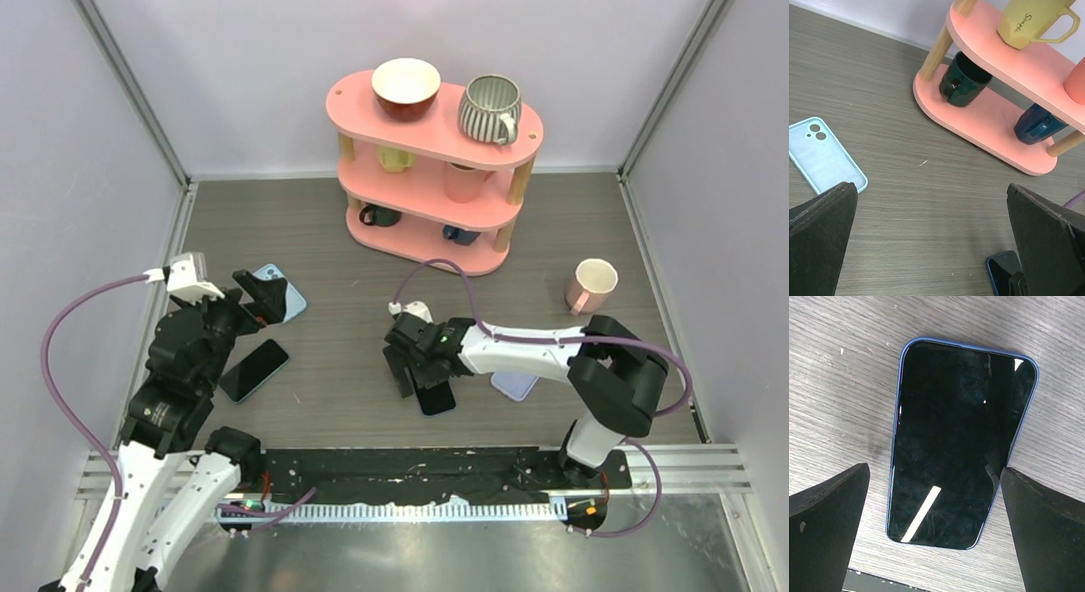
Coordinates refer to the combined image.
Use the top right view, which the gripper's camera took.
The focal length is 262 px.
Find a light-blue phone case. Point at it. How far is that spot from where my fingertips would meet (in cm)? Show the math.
Where the fingertips would meet: at (931, 190), depth: about 14.9 cm
Light-blue phone case: at (822, 155), depth: about 41.7 cm
Ahead = object depth - fingertip depth = 41.7 - 14.9 = 26.8 cm
Right of the fingertips: about -18.2 cm
Down from the fingertips: about -2.3 cm
Straight-line distance = sqrt(ahead^2 + right^2 + down^2) = sqrt(26.8^2 + (-18.2)^2 + (-2.3)^2) = 32.5 cm
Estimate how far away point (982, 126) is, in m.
0.58
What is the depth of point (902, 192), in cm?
45.2
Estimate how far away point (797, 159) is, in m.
0.40
